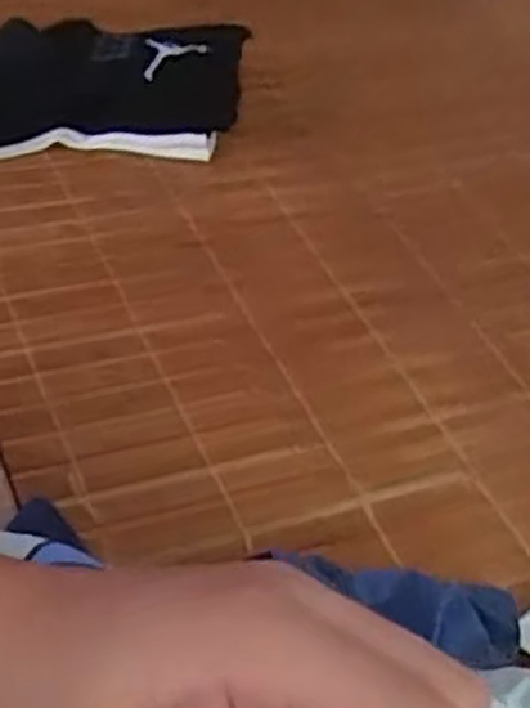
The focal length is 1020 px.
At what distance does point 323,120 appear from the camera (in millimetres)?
748

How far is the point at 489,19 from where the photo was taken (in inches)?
36.02

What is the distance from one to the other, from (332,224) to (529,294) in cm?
12.5

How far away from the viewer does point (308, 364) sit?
1.814 ft

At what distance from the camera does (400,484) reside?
50.1 centimetres

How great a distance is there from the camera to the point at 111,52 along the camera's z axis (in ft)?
2.21

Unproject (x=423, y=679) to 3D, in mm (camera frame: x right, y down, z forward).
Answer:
(34, 70, 220)

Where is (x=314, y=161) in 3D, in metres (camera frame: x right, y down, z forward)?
(0.031, -0.128, 0.698)

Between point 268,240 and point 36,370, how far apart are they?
180 millimetres

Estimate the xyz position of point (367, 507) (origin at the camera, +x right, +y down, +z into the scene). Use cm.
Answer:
(4.7, 7.4, 49.0)

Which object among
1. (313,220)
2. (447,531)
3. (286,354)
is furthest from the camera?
(313,220)

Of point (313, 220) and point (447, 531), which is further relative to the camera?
point (313, 220)

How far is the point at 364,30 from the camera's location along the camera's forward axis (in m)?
0.85

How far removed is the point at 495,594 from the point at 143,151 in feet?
1.19

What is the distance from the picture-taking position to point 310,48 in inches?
31.28

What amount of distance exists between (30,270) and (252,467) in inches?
6.91

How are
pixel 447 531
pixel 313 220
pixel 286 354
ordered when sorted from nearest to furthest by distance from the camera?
1. pixel 447 531
2. pixel 286 354
3. pixel 313 220

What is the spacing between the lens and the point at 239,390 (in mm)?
526

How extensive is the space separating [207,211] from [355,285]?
0.333ft

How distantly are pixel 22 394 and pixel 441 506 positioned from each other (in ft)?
0.69

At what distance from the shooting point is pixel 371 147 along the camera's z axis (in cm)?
72.5

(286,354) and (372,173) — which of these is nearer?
(286,354)
